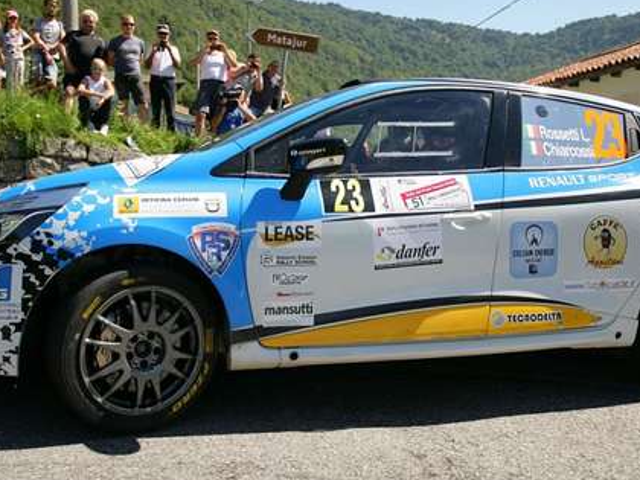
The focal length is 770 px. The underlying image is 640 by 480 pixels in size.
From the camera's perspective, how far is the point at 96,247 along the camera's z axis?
3.47m

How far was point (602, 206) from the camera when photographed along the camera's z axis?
4341mm

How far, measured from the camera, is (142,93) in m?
11.6

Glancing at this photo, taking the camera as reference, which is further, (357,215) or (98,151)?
(98,151)

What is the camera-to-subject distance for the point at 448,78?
14.2 ft

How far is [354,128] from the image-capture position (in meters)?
4.06

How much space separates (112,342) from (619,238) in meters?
2.80

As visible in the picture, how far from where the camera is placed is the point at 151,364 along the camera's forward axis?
3614 millimetres

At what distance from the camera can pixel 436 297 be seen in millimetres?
3979

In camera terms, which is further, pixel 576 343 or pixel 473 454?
pixel 576 343

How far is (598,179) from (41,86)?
28.5ft

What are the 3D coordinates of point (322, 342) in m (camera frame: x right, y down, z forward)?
(0.01, 0.50, 3.83)

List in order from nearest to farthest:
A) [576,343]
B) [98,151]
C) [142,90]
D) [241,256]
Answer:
[241,256] → [576,343] → [98,151] → [142,90]

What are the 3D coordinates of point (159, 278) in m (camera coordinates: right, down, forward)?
(-0.74, 0.18, 3.54)

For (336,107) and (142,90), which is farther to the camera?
(142,90)

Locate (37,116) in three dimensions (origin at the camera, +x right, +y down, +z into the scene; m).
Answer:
(-3.41, -1.49, 9.16)

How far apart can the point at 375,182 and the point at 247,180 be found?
659 millimetres

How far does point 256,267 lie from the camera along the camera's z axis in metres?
3.69

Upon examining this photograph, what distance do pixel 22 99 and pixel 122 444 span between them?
6906 mm

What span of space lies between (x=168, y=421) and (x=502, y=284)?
185cm

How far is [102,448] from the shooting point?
346 centimetres

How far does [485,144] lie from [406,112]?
474 millimetres

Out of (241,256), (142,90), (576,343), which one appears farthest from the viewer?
(142,90)
